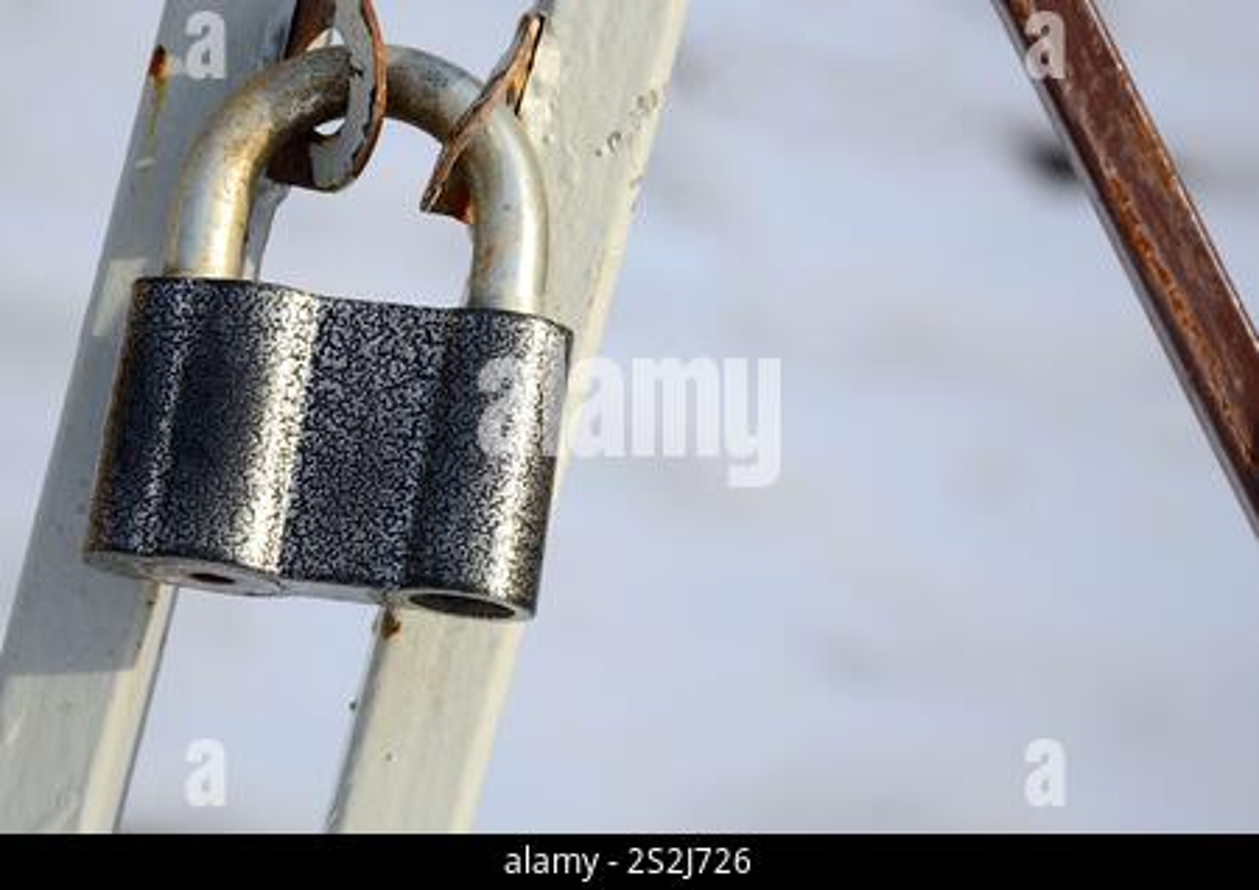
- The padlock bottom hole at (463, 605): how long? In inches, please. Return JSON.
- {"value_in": 0.7}
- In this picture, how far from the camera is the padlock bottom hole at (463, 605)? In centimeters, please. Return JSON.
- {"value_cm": 70.6}
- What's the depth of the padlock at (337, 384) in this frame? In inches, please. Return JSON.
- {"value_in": 27.8}
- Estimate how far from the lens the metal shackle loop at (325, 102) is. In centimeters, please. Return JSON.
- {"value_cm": 71.9}
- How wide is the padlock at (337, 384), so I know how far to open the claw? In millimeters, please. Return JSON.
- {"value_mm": 73}
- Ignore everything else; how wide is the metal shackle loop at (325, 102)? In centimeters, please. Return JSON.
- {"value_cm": 6.1}
